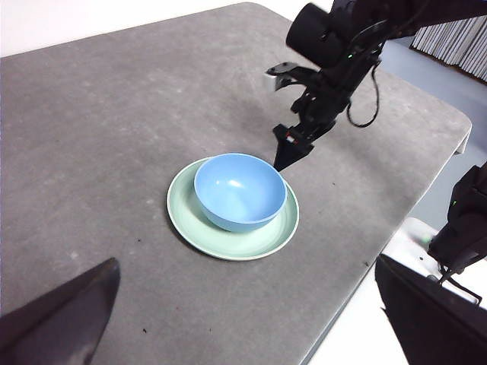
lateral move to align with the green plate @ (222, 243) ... Left by 1.5 in.
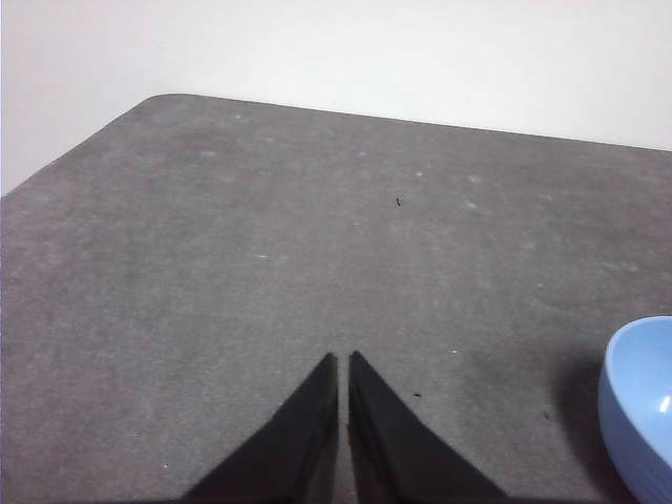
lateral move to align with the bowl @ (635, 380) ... Right by 6.2 in.
